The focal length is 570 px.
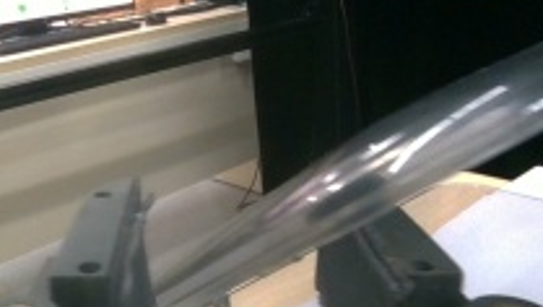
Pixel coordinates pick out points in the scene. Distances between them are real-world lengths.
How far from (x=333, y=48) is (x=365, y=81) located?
0.12 meters

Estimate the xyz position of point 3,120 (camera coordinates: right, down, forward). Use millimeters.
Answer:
(-643, -81, 1282)

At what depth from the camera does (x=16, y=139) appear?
1.31 metres

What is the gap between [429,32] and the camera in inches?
54.86

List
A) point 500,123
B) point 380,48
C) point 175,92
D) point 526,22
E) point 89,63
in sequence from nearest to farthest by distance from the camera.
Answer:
1. point 500,123
2. point 89,63
3. point 526,22
4. point 380,48
5. point 175,92

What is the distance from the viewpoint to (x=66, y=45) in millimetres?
1388

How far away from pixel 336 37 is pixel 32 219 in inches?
34.90

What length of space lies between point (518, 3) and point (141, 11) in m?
1.09

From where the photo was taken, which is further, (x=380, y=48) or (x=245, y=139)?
(x=245, y=139)

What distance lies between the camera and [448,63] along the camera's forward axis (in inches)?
54.74

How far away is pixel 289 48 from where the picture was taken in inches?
54.29

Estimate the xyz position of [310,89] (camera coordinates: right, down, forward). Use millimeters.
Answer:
(90, -157, 1457)

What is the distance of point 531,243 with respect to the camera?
0.44 m

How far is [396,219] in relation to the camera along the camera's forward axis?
0.306 feet

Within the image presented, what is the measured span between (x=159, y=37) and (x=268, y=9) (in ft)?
0.89

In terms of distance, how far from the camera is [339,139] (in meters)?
1.49

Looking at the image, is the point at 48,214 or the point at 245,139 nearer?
the point at 48,214

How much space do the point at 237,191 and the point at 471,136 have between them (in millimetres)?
2147

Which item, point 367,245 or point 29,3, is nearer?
point 367,245

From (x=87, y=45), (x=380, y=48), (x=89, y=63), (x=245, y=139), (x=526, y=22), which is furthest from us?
(x=245, y=139)

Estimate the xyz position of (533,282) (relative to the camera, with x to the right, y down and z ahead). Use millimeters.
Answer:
(168, 85, 394)

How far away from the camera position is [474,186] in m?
0.56

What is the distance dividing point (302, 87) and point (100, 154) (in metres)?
0.56
